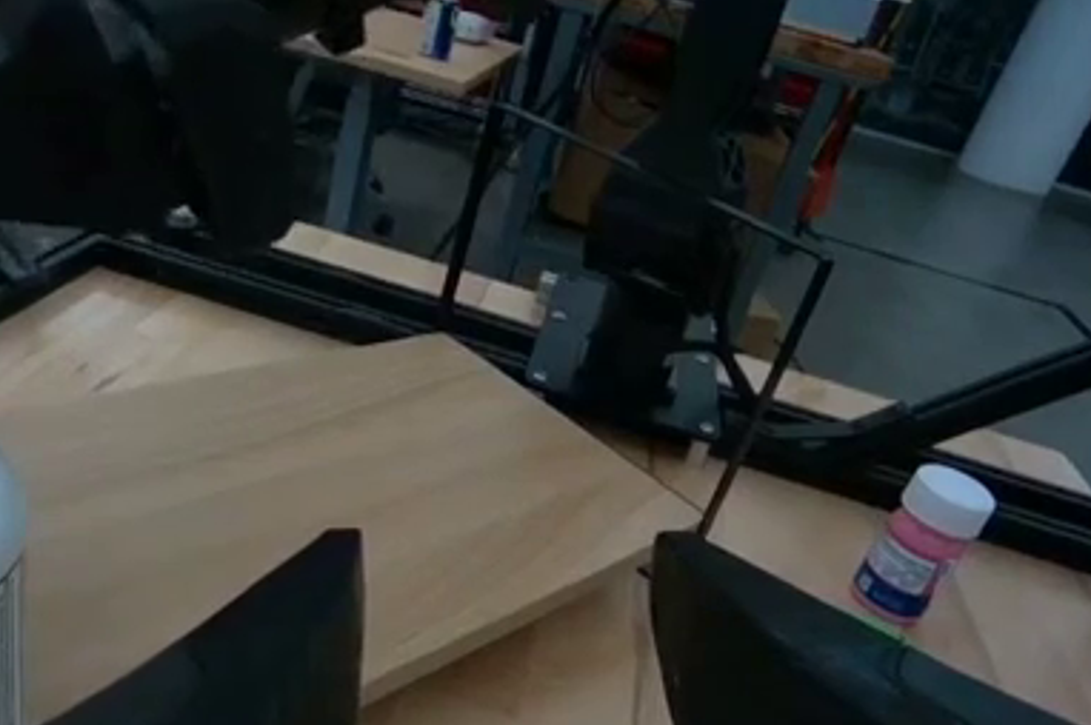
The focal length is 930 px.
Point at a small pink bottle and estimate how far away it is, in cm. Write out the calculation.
Pixel: (949, 506)
Edge pixels: (890, 523), (956, 567)
Size in the image = √((956 − 890)² + (567 − 523)²) = 79 px
Physical size ≈ 3.8 cm
Depth = focal length × physical size ÷ size in the image = 930 × 3.8 ÷ 79 = 44.7 cm
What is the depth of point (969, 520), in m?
0.446
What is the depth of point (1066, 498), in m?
0.596
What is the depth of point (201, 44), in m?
0.159
